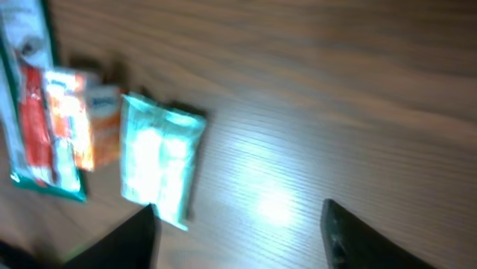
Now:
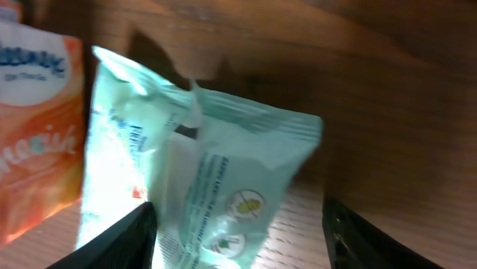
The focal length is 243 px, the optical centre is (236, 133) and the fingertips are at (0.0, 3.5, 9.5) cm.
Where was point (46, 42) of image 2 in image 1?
[109, 93]
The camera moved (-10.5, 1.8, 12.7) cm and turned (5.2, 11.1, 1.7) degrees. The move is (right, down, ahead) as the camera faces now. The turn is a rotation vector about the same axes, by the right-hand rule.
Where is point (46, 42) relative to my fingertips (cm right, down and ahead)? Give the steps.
Same point in image 1: (109, 93)
Lens distortion: small
Without the rotation = (109, 93) rotated by (-5.2, -11.1, -1.7) degrees = (42, 117)
Parallax in y = 117 - 42 = 75 px
Pixels from centre = 117 - 133 = -16 px
Depth = (focal length * move down - pixels from centre * move ahead) / parallax = (243 * 1.8 - (-16) * 12.7) / 75 = (437.4 - (-203.2)) / 75 = 640.6 / 75 = 8.5 cm
Right of the camera = (x - centre x) * depth / focal length = (46 - 236) * 8.5 / 243 = -6.6 cm
Down from the camera = (y - centre y) * depth / focal length = (42 - 133) * 8.5 / 243 = -3.2 cm
From the fingertips = (right, down, depth) - fingertips = (-6.6, -3.2, 8.5) - (0.0, 3.5, 9.5) = (-6.6, -6.7, -1.0) cm
Would the fingertips close on that exact spot? no
